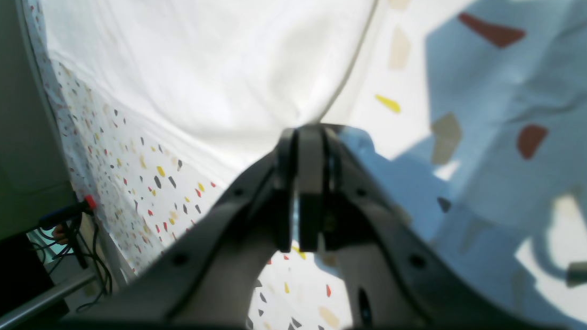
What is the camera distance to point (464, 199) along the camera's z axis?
81 mm

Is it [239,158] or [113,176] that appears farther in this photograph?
[113,176]

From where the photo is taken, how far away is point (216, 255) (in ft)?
0.211

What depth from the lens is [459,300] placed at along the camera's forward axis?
0.168 feet

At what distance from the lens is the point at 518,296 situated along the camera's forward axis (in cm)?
7.9

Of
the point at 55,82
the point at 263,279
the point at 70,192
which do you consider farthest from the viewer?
the point at 70,192

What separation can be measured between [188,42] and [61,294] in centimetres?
130.8

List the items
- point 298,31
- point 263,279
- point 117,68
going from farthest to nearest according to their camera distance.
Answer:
point 117,68
point 263,279
point 298,31

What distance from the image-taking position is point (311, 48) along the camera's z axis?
10.1 cm

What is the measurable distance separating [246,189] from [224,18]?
0.274ft

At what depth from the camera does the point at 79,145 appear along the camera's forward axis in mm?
494

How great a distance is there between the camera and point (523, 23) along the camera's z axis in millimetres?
61

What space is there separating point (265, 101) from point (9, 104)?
696 mm

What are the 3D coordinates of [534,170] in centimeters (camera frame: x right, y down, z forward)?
(5.9, 0.1, 6.8)

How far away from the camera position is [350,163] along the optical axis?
0.095 m

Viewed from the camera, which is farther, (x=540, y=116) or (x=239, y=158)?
(x=239, y=158)

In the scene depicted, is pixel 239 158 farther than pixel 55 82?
No

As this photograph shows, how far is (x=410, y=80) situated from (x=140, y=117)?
0.751 ft

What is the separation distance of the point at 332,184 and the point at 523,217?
5.1cm

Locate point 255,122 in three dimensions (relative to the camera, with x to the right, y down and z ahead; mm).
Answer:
(-18, -20, 136)

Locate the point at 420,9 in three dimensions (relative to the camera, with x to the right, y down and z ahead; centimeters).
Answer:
(3.3, -4.1, 7.4)

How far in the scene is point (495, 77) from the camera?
0.068 m

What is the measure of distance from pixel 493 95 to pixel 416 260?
45 mm
